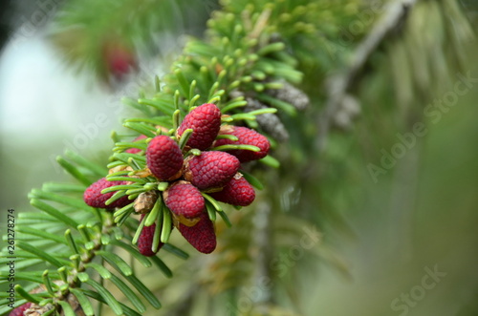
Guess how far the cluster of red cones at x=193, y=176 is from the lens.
20.0 centimetres.

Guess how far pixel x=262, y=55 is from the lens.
25.7 centimetres.

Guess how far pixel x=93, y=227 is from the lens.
22.2 centimetres.

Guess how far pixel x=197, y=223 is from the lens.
20.0 centimetres.

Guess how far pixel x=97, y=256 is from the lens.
22.2 centimetres.

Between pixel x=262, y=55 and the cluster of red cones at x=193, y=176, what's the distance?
7.4 centimetres.

